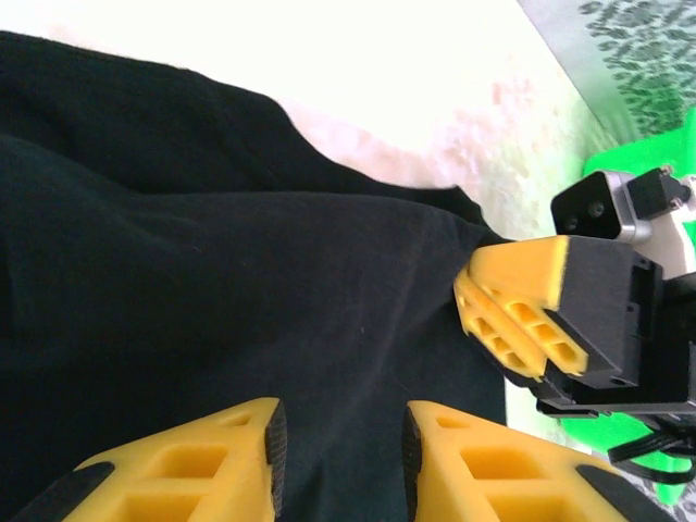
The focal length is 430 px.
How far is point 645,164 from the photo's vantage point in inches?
16.20

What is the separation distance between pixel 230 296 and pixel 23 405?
6.2 centimetres

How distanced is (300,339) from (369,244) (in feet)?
0.182

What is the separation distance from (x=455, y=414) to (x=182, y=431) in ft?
0.167

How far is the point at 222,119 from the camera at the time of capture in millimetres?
143

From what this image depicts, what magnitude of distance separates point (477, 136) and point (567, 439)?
0.366 metres

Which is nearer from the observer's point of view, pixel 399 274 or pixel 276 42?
pixel 276 42

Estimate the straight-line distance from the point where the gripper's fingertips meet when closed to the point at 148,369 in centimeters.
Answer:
6.7

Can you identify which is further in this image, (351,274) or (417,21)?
(417,21)

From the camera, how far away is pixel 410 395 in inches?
8.77

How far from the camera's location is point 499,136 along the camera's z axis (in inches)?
12.28

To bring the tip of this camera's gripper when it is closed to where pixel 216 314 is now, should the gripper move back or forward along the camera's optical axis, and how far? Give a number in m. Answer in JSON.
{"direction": "forward", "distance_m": 0.046}

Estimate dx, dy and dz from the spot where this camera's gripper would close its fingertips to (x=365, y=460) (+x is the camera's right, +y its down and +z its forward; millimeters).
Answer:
(11, 56, 103)

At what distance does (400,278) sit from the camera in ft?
0.684

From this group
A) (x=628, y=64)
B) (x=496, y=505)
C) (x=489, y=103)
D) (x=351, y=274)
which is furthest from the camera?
(x=628, y=64)

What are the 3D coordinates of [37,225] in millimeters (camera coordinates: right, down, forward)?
(-76, -10, 105)

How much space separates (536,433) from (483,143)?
0.276m

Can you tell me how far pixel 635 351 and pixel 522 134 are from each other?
8.75 inches

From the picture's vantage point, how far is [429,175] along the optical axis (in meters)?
0.246

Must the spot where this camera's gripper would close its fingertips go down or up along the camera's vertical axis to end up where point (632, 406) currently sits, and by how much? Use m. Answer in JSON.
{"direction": "down", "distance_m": 0.023}

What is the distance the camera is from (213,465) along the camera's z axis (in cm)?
7.2

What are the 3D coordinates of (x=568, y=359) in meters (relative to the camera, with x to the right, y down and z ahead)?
(0.092, 0.039, 0.173)

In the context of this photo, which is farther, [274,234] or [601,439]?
[601,439]

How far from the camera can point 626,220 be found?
21.6cm

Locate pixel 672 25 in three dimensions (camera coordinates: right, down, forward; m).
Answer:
(0.264, -0.190, 0.337)

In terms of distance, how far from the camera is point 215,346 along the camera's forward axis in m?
0.140

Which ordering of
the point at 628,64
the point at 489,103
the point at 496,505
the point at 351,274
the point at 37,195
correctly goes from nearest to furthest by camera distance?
the point at 496,505, the point at 37,195, the point at 351,274, the point at 489,103, the point at 628,64
